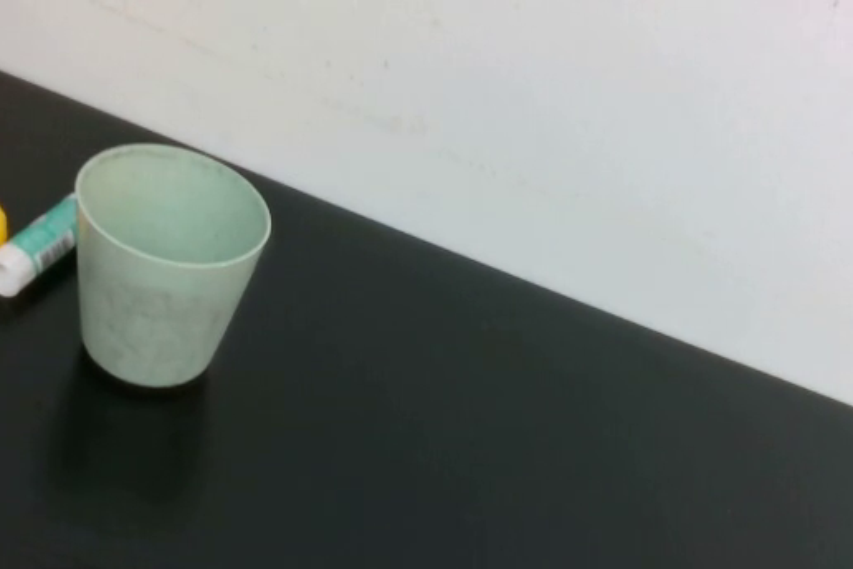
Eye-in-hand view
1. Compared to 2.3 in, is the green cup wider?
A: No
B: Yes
B
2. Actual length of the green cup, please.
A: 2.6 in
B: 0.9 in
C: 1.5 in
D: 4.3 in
D
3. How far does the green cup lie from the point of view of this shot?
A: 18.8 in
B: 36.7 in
A
